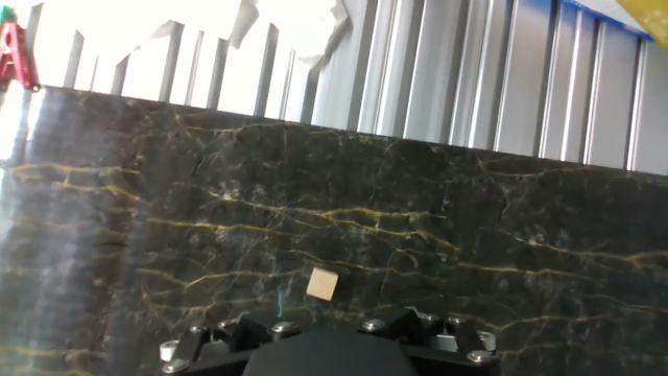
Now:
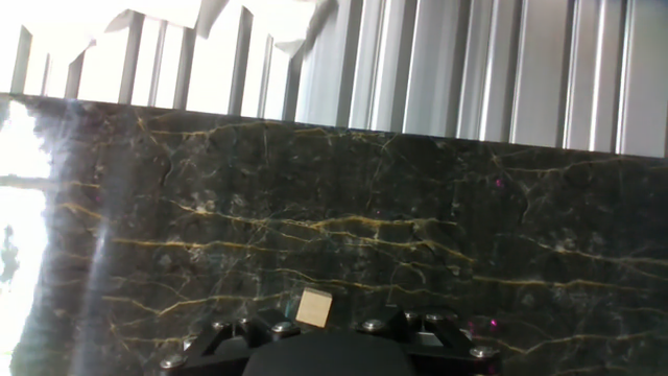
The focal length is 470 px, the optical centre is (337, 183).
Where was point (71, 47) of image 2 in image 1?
[118, 50]
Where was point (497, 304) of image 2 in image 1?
[477, 287]
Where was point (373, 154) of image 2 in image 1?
[377, 155]
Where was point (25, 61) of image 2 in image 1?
[76, 59]
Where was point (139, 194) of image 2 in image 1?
[173, 181]
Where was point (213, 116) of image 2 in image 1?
[241, 116]
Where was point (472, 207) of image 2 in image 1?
[459, 204]
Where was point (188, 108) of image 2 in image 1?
[219, 108]
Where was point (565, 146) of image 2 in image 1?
[540, 156]
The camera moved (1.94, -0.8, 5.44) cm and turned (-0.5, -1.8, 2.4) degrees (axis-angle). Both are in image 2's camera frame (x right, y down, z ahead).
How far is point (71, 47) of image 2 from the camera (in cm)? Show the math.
Match in image 1: (118, 50)
Lens distortion: small
With the camera's turn undone = (118, 50) rotated by (0.5, 1.8, -2.4) degrees = (130, 56)
Shift in x = 130 - 71 = 59 px
Pixels from centre = 130 - 337 = -207 px
Depth = (focal length · move right - pixels from centre · move ahead) / shift = (470 · 1.94 - (-207) · 5.44) / 59 = (911.8 - (-1126.08)) / 59 = 2037.88 / 59 = 34.5 cm
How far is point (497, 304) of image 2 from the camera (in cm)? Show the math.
Match in image 1: (477, 287)
Lens distortion: small
With the camera's turn undone = (477, 287) rotated by (0.5, 1.8, -2.4) degrees = (497, 277)
Shift in y = 277 - 304 = -27 px
Pixels from centre = 277 - 183 = 94 px
Depth = (focal length · move down - pixels from centre · move ahead) / shift = (470 · (-0.8) - 94 · 5.44) / (-27) = (-376 - 511.36) / (-27) = -887.36 / (-27) = 32.9 cm
